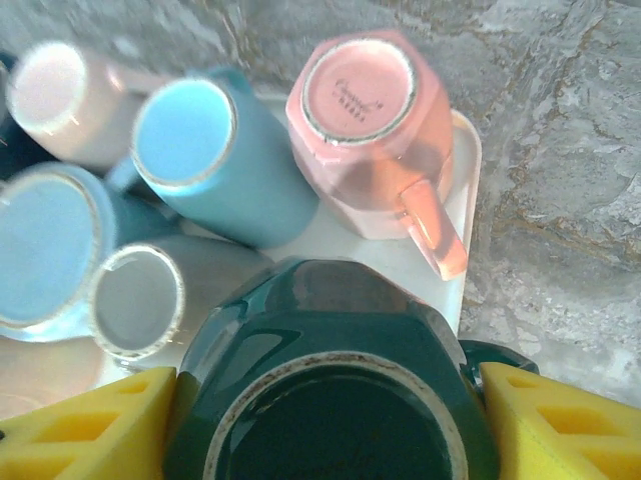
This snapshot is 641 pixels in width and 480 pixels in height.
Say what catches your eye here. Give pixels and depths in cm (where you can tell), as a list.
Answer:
- pink mug (366,130): 15.3 cm
- handle (502,355)

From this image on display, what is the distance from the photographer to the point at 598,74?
244 millimetres

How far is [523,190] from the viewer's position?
0.795 feet

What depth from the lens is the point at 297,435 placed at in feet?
0.232

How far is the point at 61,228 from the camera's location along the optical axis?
0.216m

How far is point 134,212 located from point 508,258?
0.225 meters

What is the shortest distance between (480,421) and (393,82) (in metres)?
0.125

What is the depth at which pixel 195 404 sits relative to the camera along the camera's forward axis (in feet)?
0.237

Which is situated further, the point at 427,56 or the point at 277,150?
the point at 427,56

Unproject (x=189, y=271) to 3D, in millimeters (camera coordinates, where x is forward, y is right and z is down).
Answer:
(177, -60, 14)

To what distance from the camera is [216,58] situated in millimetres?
319

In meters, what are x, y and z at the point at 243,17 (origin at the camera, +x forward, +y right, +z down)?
(0.320, -0.064, -0.184)

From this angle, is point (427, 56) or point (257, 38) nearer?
point (427, 56)

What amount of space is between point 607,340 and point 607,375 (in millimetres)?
19

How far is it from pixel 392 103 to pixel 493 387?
110mm

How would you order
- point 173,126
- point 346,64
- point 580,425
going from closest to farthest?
point 580,425, point 346,64, point 173,126

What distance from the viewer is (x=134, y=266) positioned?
18.0 centimetres

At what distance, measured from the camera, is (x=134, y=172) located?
0.750ft
